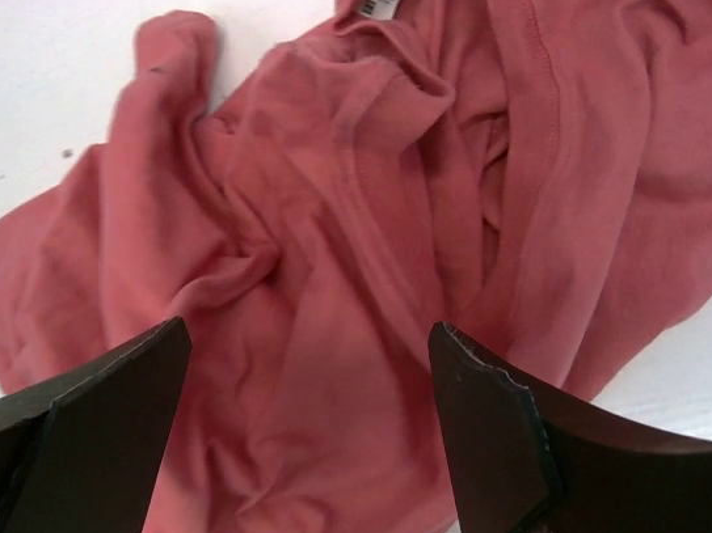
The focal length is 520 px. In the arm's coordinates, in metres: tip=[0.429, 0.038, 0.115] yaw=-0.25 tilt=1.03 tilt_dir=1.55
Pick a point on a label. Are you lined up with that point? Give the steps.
Label: at (379, 5)
Going straight down, the gripper lands at: (361, 332)
Offset right in the image ≈ -0.002 m
Offset up in the image ≈ 0.156 m
Image right, in the arm's axes = (cos(yaw), sin(yaw)) = (cos(-0.25), sin(-0.25)) = (0.969, -0.247)
Image up, in the arm's axes = (-sin(yaw), cos(yaw)) = (0.247, 0.969)
Move = offset right × image right + offset up × image up = -0.002 × (0.969, -0.247) + 0.156 × (0.247, 0.969) = (0.037, 0.152) m
Goal = tip + move = (0.429, 0.038) + (0.037, 0.152) = (0.466, 0.190) m
Distance to move = √(0.037² + 0.152²) = 0.156 m
Lined up (within 0.02 m)? 0.156 ≥ 0.02, so no
